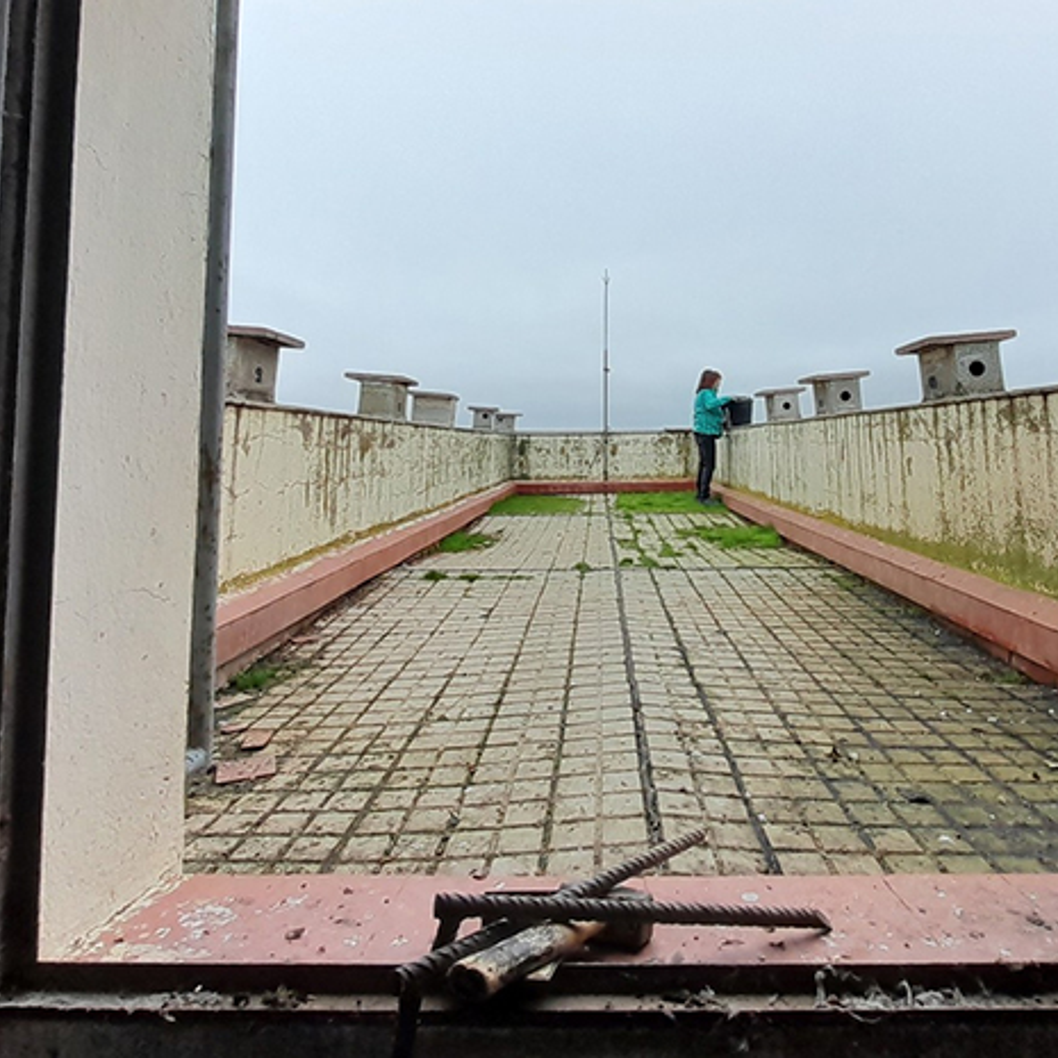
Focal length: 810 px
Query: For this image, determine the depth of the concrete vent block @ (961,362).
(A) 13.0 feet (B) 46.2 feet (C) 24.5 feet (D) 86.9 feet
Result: A
